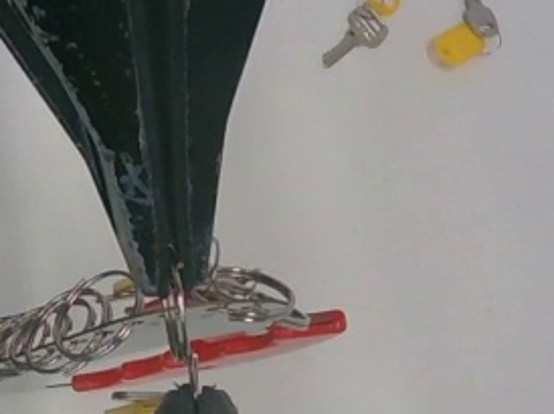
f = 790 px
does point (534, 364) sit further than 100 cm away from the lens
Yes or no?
No.
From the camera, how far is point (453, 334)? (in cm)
46.1 cm.
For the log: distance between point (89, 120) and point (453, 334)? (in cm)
37.3 cm.
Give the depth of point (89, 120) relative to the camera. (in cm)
12.2 cm.
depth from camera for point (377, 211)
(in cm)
46.2 cm.
